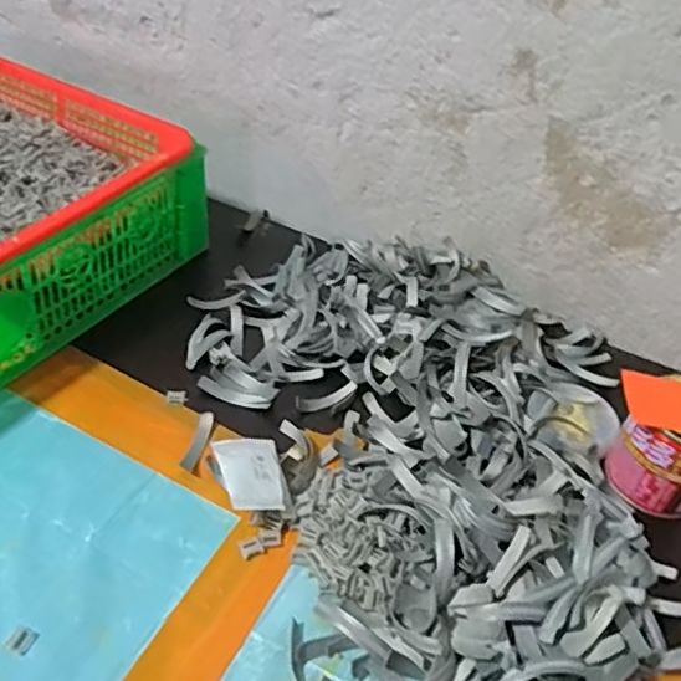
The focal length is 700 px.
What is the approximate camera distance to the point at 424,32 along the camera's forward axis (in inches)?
21.09

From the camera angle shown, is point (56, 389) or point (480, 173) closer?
point (56, 389)

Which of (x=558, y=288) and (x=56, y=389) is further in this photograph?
(x=558, y=288)

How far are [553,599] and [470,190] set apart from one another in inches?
13.22

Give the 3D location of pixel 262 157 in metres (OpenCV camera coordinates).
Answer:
(-0.074, -0.174, 0.667)

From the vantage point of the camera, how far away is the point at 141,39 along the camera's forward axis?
0.659 m

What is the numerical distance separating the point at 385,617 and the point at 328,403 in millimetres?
169

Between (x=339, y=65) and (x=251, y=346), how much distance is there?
0.798 feet

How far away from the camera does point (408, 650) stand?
367mm

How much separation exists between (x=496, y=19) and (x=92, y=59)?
0.409m

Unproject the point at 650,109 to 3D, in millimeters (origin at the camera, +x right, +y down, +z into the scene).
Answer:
(218, -162, 495)

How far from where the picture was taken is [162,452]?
1.516ft

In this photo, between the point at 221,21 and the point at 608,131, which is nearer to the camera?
the point at 608,131

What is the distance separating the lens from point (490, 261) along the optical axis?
2.026 feet

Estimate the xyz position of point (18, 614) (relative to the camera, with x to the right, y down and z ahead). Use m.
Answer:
(-0.170, 0.145, 0.372)

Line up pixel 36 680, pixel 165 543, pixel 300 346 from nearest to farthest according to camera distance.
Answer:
pixel 36 680 < pixel 165 543 < pixel 300 346

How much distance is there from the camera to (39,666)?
1.163 ft

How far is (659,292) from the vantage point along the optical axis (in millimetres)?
563

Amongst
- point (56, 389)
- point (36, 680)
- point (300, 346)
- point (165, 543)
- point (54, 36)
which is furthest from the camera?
point (54, 36)

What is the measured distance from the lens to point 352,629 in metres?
0.387

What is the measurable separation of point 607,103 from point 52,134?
0.457m

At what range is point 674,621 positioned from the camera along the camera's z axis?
411 mm

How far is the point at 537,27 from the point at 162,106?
373 mm
